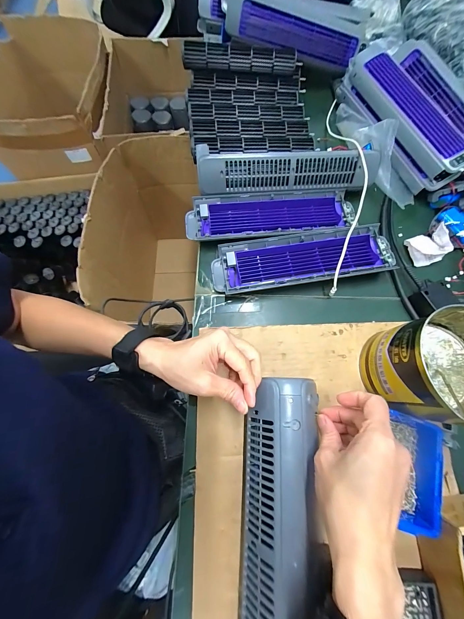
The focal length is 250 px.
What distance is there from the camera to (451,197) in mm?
405

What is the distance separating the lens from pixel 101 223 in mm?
709

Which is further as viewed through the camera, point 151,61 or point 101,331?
point 151,61

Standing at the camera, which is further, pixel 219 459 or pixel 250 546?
pixel 219 459

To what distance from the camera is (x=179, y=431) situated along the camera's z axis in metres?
0.403

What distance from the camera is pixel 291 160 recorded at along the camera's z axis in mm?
381

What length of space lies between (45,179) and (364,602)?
1.216m

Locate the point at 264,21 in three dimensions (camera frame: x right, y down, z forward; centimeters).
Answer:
(6.0, -51.9, 40.9)

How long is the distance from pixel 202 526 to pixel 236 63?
740 millimetres

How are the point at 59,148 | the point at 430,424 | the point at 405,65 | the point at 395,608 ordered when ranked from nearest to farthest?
the point at 395,608, the point at 430,424, the point at 405,65, the point at 59,148

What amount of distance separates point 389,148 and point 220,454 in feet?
1.664

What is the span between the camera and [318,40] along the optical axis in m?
0.441

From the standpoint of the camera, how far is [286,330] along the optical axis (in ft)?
1.231

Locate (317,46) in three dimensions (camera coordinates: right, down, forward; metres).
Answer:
(0.169, -0.521, 0.446)

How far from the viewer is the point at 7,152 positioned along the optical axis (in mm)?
817

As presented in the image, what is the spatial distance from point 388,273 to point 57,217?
1.048 meters

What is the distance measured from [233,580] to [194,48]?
76.9 centimetres

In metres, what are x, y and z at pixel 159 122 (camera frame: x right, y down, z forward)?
(-0.276, -0.733, 0.945)

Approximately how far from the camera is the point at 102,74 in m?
0.831

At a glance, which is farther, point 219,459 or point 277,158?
point 277,158

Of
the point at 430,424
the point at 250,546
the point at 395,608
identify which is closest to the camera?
the point at 395,608

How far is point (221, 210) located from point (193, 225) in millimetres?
55

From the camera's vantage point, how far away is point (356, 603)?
16.8cm
